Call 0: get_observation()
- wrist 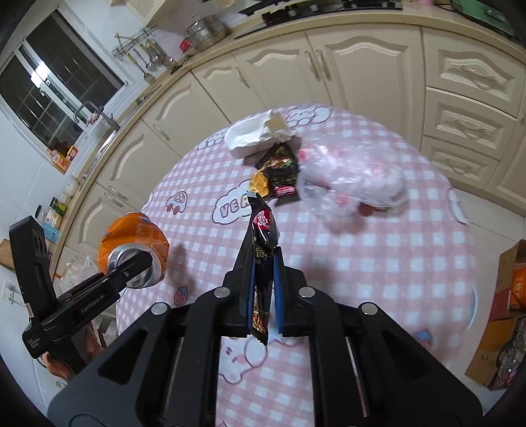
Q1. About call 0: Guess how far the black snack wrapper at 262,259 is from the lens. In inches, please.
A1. Measured from the camera, the black snack wrapper at 262,259 is 4.5 inches away.

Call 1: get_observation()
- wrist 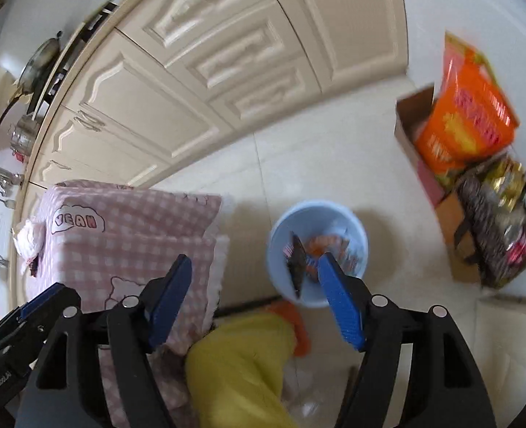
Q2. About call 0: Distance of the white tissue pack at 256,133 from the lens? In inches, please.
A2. The z-distance from the camera to the white tissue pack at 256,133 is 9.8 inches.

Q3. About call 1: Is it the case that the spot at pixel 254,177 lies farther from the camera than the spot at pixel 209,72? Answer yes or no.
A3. yes

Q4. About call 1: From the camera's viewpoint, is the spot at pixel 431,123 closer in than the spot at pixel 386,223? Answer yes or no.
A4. yes

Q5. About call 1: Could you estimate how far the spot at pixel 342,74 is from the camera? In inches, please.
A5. Judging by eye, the spot at pixel 342,74 is 27.4 inches from the camera.

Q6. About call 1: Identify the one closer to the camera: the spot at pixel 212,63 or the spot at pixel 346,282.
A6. Of the spot at pixel 212,63 and the spot at pixel 346,282, the shallower in depth is the spot at pixel 346,282.

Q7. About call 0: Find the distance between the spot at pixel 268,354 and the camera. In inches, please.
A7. Along the camera's viewing axis, the spot at pixel 268,354 is 6.1 inches out.

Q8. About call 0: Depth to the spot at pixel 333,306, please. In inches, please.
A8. Measured from the camera, the spot at pixel 333,306 is 2.7 inches away.

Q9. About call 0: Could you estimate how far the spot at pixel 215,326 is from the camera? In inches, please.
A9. Along the camera's viewing axis, the spot at pixel 215,326 is 2.4 inches out.

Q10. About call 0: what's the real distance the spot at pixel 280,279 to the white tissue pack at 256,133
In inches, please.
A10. The 3D distance between the spot at pixel 280,279 and the white tissue pack at 256,133 comes to 8.0 inches.

